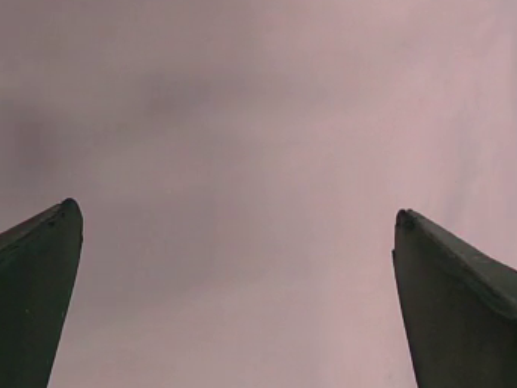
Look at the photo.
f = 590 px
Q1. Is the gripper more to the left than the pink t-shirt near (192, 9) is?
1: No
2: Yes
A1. 1: No

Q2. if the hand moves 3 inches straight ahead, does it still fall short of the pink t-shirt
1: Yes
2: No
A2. 1: Yes

